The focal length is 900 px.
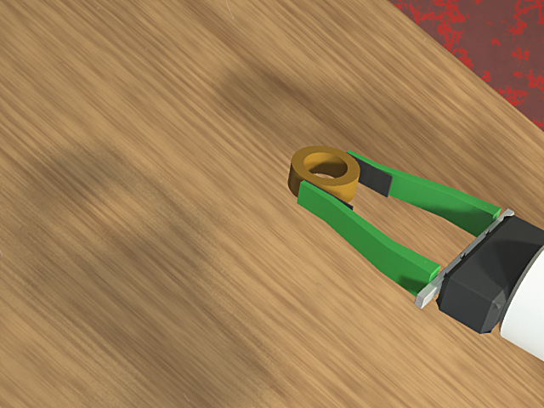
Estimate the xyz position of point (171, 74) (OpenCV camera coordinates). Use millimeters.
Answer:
(-95, -122, 840)

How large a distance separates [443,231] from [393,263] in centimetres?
28.6

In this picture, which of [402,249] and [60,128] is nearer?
[402,249]

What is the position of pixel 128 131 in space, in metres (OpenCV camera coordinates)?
(-0.131, -0.067, 0.820)

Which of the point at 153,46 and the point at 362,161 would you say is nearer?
the point at 362,161

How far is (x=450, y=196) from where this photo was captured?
2.070 ft

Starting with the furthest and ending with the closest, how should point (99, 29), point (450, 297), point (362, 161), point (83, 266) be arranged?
point (99, 29) → point (83, 266) → point (362, 161) → point (450, 297)

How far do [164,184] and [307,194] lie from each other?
229 mm

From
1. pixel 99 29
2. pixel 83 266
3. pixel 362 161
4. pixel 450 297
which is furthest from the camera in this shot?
pixel 99 29

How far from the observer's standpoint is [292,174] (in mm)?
635

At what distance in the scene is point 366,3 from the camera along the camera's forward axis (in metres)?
0.892

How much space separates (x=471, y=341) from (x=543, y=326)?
0.965ft

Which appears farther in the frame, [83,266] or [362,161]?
[83,266]

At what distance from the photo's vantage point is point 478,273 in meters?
0.559

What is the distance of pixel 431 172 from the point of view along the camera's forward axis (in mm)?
861

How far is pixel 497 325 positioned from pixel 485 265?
28.9 centimetres

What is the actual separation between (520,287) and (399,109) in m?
0.358

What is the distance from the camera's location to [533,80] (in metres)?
1.919

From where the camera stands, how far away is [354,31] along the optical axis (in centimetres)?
88.3

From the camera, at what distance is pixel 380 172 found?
64.5 centimetres

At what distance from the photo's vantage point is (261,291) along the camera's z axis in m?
0.805

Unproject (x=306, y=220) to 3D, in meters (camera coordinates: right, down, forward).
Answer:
(0.032, 0.015, 0.828)

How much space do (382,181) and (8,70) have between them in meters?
0.375
